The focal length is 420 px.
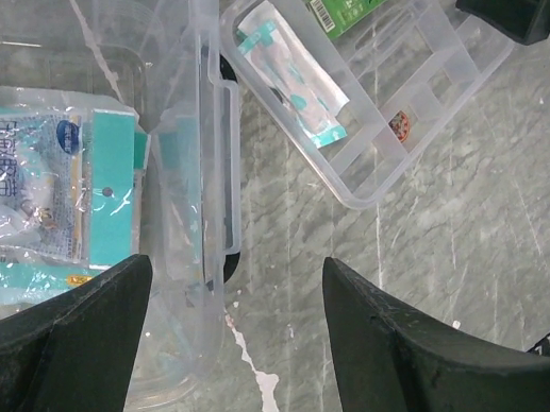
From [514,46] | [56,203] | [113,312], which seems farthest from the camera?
[514,46]

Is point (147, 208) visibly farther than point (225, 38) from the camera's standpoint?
No

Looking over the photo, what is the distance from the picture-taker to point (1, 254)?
0.19 meters

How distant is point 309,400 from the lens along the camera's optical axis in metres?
0.31

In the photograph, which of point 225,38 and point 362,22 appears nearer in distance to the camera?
point 225,38

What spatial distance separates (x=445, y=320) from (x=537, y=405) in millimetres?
342

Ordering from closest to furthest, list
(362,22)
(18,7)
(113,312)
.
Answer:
(113,312)
(18,7)
(362,22)

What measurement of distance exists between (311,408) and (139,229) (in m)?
0.19

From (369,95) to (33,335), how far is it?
285 mm

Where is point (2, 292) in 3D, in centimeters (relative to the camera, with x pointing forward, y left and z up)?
(19.6, 13.5, -4.3)

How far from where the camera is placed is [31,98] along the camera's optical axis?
21.5 cm

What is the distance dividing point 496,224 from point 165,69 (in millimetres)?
306

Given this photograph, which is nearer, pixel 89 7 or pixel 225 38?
pixel 89 7

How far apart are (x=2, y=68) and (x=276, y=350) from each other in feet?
0.80

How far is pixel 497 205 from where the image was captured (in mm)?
373

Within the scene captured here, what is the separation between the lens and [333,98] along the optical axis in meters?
0.28

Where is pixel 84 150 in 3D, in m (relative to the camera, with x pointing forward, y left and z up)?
(0.198, 0.093, 0.027)

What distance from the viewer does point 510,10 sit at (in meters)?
0.29

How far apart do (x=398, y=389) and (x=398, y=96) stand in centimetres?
28.4

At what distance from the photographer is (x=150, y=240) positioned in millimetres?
242

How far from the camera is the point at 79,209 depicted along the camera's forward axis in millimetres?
199

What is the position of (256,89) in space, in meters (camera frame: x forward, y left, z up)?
(0.276, 0.012, 0.077)

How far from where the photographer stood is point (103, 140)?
0.20m
